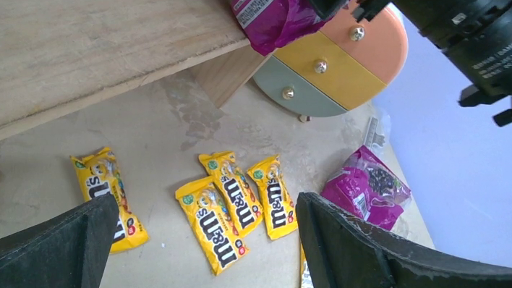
Taking depth into account, what's the distance between the magenta bag seen at column 364, row 189 and the packet seen at column 199, row 196 in centimetres? Reply in plain English.
=> Straight-line distance, the magenta bag seen at column 364, row 189 to the packet seen at column 199, row 196: 29.2 cm.
longest dimension the packet seen at column 199, row 196
In centimetres, please. Reply in plain English.
=> At full length, the packet seen at column 199, row 196 measures close to 12.1 cm.
what is distance of the magenta bag seen at column 364, row 189 to the camera
In centimetres, please. Reply in plain English.
=> The camera is separated from the magenta bag seen at column 364, row 189 by 52.6 cm.
Can you estimate how wide the packet seen at column 199, row 196 actually is in centimetres? Reply in plain English.
=> In reality, the packet seen at column 199, row 196 is 5.1 cm wide.
What's the z-distance of the packet seen at column 199, row 196 from the camera in centimetres? Reply in plain English.
=> Relative to the camera, the packet seen at column 199, row 196 sits at a depth of 42.3 cm.
